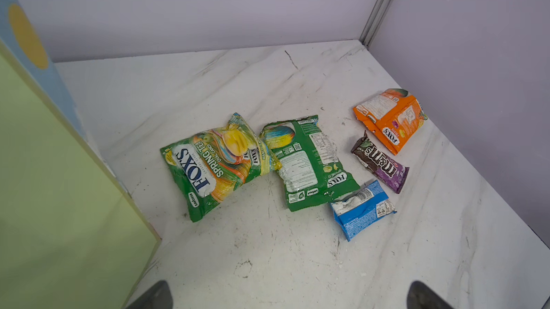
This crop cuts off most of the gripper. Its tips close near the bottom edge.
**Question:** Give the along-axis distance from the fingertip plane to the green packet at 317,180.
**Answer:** 27.0 centimetres

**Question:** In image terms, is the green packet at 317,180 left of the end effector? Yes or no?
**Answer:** No

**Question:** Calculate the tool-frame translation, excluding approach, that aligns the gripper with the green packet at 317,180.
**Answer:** Right by 4.6 centimetres / down by 11.0 centimetres

